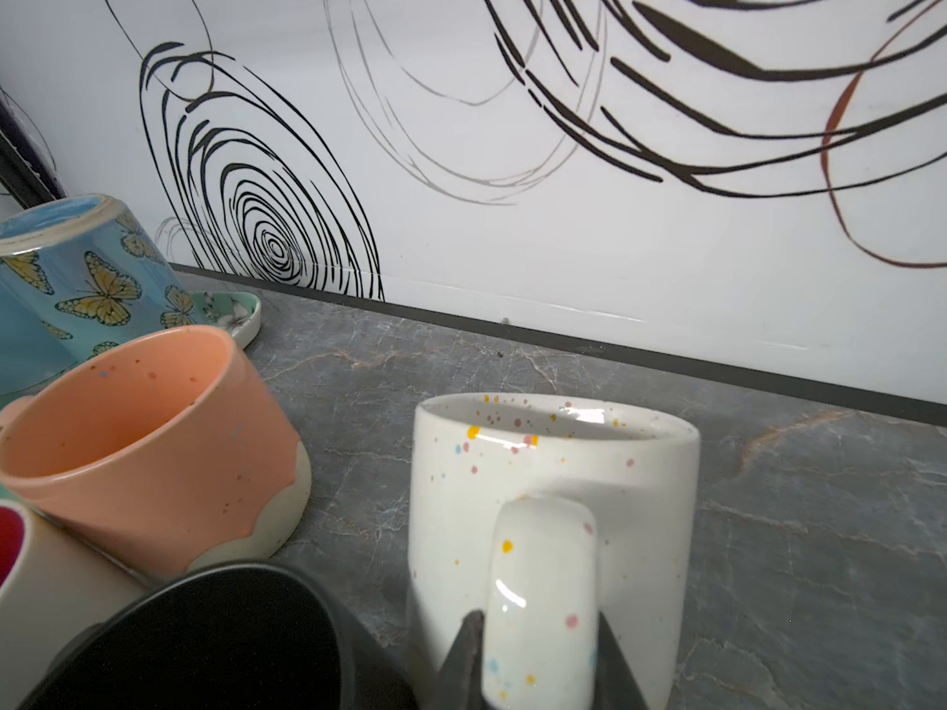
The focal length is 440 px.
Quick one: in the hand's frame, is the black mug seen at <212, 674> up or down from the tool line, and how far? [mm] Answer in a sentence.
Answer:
For the arm to point straight at the black mug seen at <212, 674>, its up/down shift in the tool frame is 49mm down.
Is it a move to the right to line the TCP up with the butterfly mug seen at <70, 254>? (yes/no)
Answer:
no
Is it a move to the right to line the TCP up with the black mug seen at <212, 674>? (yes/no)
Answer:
no
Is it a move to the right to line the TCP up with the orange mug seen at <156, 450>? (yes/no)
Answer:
no
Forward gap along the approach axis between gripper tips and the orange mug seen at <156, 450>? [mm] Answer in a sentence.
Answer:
The forward offset of the orange mug seen at <156, 450> from the gripper's fingertips along the gripper's pointing direction is 72mm.
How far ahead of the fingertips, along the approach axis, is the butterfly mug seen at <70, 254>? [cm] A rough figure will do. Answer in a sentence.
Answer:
Looking down the gripper's axis, the fingertips are behind the butterfly mug seen at <70, 254> by 23cm.
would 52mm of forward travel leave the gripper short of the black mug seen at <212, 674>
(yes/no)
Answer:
no
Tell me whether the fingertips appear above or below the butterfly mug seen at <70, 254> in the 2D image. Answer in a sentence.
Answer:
The fingertips appear below the butterfly mug seen at <70, 254> in the 2D image.
